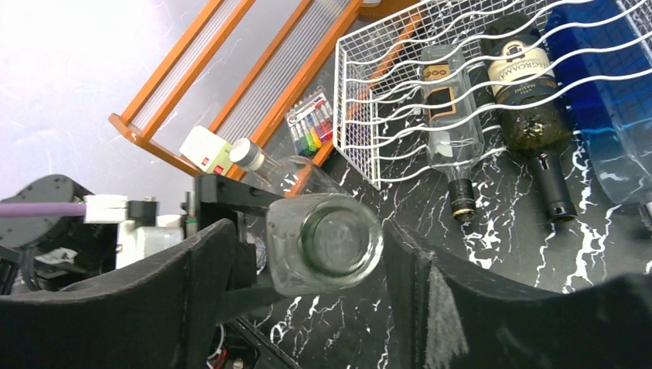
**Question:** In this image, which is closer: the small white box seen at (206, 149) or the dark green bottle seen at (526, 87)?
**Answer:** the dark green bottle

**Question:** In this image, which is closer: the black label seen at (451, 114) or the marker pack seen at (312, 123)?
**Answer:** the black label

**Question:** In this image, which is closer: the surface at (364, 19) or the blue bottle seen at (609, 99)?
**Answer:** the blue bottle seen at (609, 99)

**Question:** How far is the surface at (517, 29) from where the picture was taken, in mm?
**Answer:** Around 432 millimeters.

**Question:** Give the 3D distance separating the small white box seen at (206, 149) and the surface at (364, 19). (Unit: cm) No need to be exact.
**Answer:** They're about 46 centimeters apart.

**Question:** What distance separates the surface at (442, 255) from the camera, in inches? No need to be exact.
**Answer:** Close to 4 inches.

